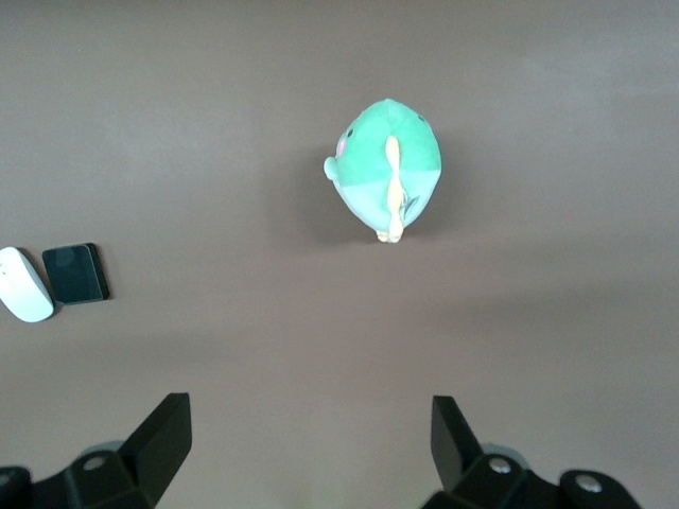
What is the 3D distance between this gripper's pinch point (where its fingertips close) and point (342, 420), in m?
0.50

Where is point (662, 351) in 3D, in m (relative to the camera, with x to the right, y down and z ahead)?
(0.465, 0.139, 0.590)

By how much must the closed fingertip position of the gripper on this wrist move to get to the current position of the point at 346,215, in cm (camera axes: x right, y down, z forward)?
(1.7, -11.5, 40.1)

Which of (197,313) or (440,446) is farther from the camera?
(197,313)

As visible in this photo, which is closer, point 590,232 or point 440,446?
point 440,446

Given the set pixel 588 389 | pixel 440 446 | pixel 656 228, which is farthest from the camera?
pixel 588 389

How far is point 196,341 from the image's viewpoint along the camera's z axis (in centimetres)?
61.0

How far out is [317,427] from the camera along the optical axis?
63.3 cm

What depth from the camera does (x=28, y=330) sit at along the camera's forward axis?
2.020ft

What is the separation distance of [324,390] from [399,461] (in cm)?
16.9

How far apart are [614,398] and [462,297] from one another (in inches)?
11.14

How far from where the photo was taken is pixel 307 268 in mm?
582

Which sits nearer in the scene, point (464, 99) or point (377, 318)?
point (464, 99)

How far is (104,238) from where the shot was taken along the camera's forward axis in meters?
0.58

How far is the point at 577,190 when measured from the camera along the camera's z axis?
548 millimetres

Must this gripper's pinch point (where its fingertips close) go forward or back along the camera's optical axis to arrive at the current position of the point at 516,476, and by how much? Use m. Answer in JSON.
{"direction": "back", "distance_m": 0.064}

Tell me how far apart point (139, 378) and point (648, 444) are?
30.89 inches

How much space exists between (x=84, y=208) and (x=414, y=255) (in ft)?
1.54

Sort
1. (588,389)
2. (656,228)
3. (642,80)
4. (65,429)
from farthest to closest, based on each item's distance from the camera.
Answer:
(65,429) → (588,389) → (656,228) → (642,80)

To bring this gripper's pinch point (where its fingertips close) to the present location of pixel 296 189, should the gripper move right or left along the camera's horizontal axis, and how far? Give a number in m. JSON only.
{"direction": "left", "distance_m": 0.051}

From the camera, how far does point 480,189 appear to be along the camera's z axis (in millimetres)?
552

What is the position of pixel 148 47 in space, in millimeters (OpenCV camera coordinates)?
(-252, -272, 529)

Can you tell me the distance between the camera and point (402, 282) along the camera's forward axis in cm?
58.1

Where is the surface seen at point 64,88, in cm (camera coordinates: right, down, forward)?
(-37.1, -22.4, 54.3)

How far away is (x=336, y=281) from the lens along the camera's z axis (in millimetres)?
584

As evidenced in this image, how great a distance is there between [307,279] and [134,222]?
25.7cm

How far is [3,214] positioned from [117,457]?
638 millimetres
